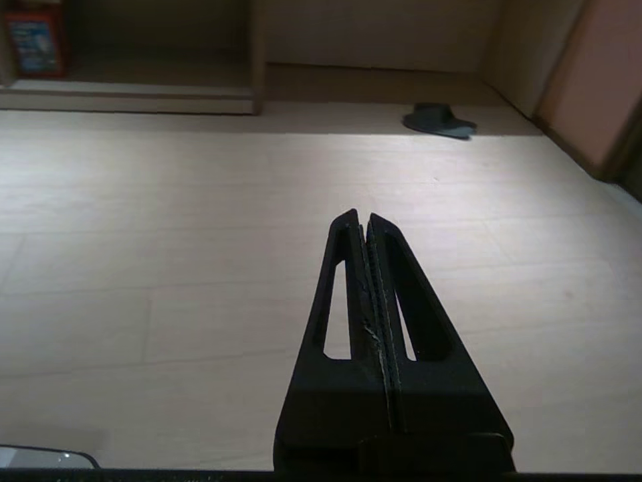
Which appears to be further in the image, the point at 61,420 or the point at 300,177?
the point at 300,177

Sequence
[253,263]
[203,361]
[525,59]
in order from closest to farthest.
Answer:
[203,361] → [253,263] → [525,59]

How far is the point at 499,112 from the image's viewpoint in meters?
1.914

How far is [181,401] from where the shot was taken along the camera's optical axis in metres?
0.767

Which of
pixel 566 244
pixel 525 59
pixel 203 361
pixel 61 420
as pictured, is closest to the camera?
pixel 61 420

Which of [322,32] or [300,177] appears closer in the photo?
[300,177]

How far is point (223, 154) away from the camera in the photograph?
1.393 meters

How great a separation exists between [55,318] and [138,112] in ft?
2.969

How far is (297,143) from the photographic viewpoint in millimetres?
1502

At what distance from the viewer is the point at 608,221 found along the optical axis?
4.476 ft

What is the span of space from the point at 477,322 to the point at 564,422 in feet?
0.851

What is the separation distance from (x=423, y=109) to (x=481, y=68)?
659 millimetres

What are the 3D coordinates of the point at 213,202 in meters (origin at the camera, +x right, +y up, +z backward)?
(-0.295, 0.107, -1.201)

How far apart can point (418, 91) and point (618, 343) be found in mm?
1373

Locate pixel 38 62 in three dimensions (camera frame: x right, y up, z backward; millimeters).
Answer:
(-940, 594, -1450)

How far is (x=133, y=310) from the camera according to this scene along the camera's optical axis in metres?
0.900

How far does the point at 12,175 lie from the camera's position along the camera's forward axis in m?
1.187

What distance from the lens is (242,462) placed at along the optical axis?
68.1 cm

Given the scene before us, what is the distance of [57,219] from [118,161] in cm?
28.6

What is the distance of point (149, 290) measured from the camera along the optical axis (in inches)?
37.18

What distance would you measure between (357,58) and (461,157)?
829 millimetres

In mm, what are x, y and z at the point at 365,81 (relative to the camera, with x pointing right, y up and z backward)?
(208, 738, -1990)

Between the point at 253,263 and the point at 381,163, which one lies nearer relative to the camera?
the point at 253,263
